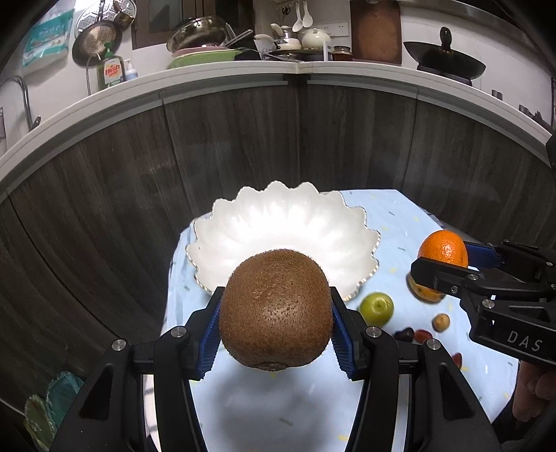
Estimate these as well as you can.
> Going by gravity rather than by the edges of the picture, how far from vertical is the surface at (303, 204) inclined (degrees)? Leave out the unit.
36
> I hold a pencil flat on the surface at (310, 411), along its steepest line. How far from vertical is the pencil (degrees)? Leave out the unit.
90
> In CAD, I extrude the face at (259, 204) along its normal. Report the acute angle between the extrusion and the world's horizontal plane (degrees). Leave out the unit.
39
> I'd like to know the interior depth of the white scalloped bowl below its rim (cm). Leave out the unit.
6.0
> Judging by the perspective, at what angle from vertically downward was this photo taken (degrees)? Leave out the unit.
51
